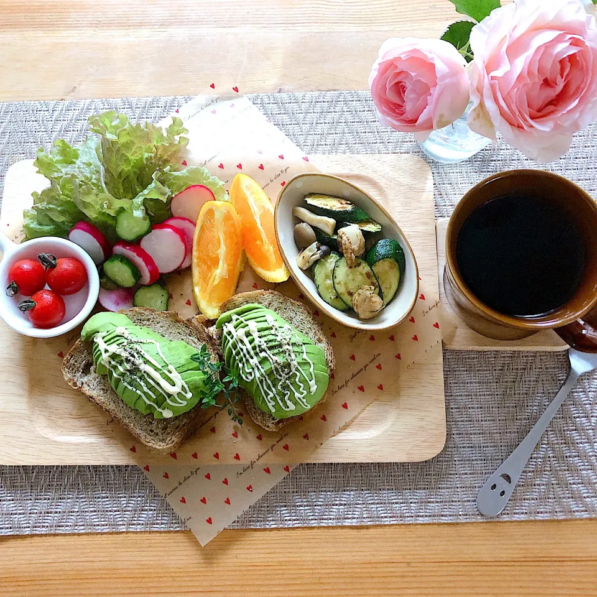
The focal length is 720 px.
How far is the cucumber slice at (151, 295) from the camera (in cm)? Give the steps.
Opposite edges: (133, 297), (169, 297)
Physical size ~ 2.6 cm
Size in pixels = 169 - 133 = 36 px
Distance = focal length * physical size / size in pixels = 720 * 2.6 / 36 = 52.0 cm
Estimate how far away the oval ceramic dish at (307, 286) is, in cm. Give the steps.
Opposite edges: (283, 187), (409, 314)
Physical size ~ 12.4 cm
Size in pixels = sqrt((409 - 283)**2 + (314 - 187)**2) = 179 px
Distance = focal length * physical size / size in pixels = 720 * 12.4 / 179 = 49.9 cm
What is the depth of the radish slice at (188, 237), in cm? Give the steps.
Opposite edges: (171, 216), (189, 266)
Physical size ~ 3.8 cm
Size in pixels = sqrt((189 - 171)**2 + (266 - 216)**2) = 53 px
Distance = focal length * physical size / size in pixels = 720 * 3.8 / 53 = 51.6 cm
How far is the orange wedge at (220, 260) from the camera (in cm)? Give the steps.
Opposite edges: (216, 200), (216, 318)
Physical size ~ 8.4 cm
Size in pixels = 318 - 200 = 118 px
Distance = focal length * physical size / size in pixels = 720 * 8.4 / 118 = 51.3 cm
